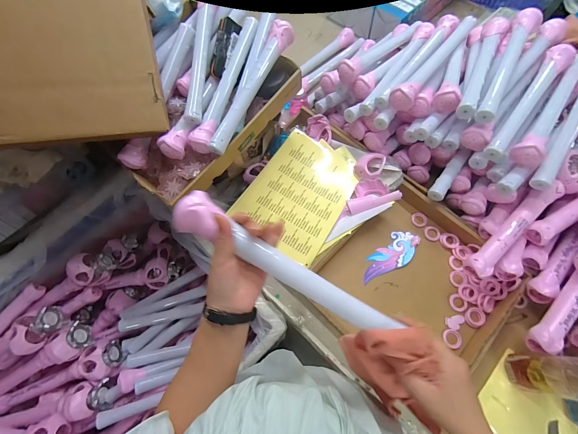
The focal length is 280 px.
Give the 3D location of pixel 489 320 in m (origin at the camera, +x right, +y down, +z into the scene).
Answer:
(0.420, 0.218, 0.587)

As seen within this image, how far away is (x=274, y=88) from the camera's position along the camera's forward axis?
1.957 feet

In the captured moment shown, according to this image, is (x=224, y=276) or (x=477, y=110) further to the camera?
(x=477, y=110)

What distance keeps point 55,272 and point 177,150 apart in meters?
0.576

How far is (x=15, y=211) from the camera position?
679 mm

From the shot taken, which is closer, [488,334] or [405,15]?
[488,334]

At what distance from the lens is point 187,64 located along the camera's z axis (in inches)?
23.76

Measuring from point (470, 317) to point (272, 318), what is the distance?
1.413 ft

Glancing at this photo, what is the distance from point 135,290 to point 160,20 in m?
0.739

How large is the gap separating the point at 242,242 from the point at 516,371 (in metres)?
0.602

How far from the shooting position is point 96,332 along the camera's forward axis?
0.827 m

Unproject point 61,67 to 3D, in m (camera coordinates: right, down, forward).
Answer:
(-0.401, -0.264, 0.494)

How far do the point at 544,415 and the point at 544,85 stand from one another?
66.1 centimetres

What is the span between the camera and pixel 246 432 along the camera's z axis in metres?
0.232

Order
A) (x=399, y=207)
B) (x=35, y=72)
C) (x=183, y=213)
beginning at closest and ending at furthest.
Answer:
(x=183, y=213)
(x=35, y=72)
(x=399, y=207)

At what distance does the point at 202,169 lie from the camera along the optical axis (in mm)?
548

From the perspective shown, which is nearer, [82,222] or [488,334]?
[488,334]

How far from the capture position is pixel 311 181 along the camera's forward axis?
0.697 metres

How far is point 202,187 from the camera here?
562 mm

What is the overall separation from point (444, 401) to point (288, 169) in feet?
1.767

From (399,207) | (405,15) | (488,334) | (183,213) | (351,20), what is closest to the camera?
(183,213)

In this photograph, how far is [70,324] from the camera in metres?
0.773

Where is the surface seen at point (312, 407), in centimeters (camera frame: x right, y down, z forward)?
(2.2, 18.2, 26.7)
